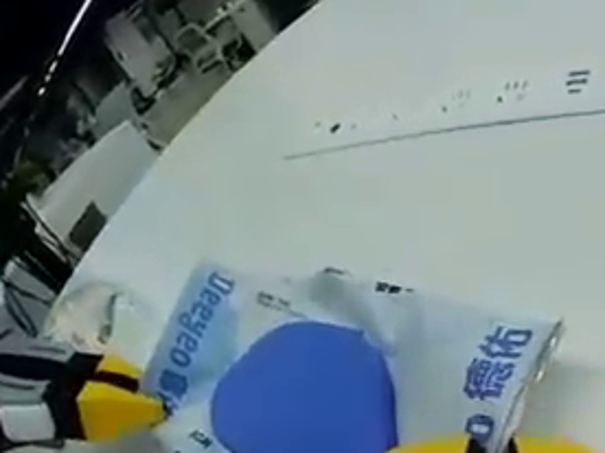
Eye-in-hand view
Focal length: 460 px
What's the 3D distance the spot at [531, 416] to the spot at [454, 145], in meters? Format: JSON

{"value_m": 0.173}

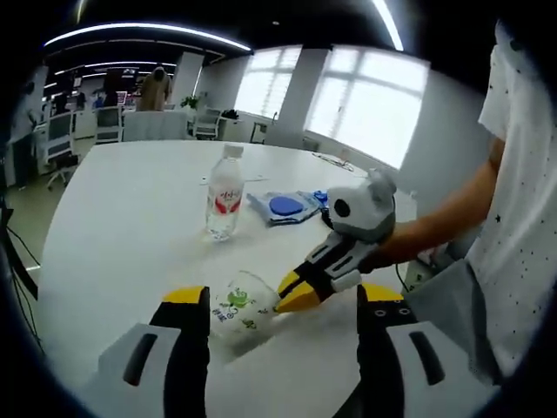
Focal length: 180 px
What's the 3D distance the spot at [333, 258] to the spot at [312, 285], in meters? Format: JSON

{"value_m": 0.054}

